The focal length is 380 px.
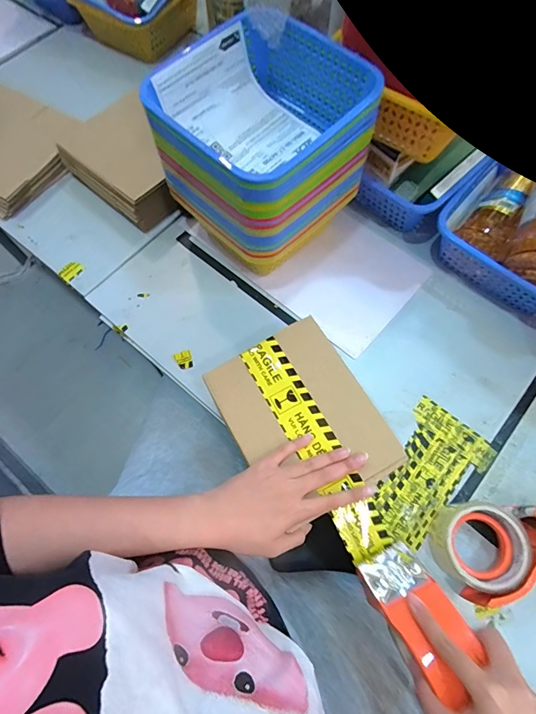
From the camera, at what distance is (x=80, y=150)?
71.1 centimetres

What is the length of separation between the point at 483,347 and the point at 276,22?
511 mm

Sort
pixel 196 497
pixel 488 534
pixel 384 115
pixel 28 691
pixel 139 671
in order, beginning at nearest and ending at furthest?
pixel 28 691, pixel 139 671, pixel 196 497, pixel 488 534, pixel 384 115

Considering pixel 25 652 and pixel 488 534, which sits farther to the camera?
pixel 488 534

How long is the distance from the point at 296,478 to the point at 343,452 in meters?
0.058

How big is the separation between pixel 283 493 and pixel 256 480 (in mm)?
29

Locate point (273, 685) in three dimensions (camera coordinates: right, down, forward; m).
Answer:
(0.003, 0.214, 0.230)

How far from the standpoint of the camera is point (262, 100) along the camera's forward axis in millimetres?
555

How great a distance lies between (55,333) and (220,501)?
1338 millimetres

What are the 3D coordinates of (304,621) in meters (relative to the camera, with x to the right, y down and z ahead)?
(0.041, 0.307, 0.416)

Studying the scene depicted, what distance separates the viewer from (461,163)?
58.6cm

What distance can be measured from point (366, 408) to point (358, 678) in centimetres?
28.6

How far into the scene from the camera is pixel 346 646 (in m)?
0.402

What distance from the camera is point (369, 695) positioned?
1.213ft

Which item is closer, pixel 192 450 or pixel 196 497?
pixel 196 497

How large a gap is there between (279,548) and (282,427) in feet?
0.400

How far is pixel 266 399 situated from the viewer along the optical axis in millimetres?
420

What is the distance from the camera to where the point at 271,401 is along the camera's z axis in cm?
42.0

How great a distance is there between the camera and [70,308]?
4.803 feet

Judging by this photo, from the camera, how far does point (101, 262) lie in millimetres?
622

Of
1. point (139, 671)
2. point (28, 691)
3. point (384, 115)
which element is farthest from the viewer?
point (384, 115)

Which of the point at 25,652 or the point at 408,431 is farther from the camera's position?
the point at 408,431

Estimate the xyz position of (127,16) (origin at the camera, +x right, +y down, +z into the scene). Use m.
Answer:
(-0.282, -0.679, 0.795)
